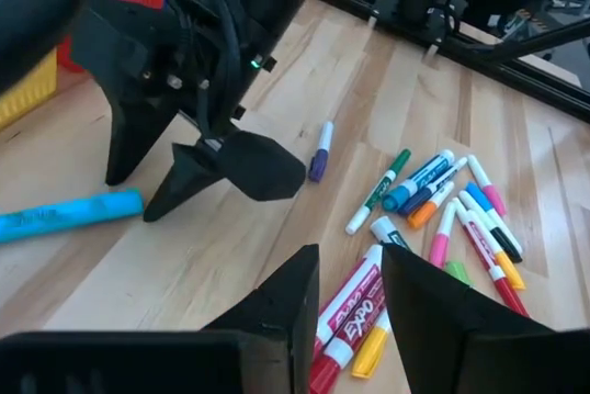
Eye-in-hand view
From the wrist camera's view, on which side of the gripper, left or right, could another object sit without sharing the blue marker at (437, 165)'s side? Answer: left
In this frame rotated by 180 degrees, is the purple marker at (317, 165) to the left or right of the blue marker at (437, 165)? Answer: right
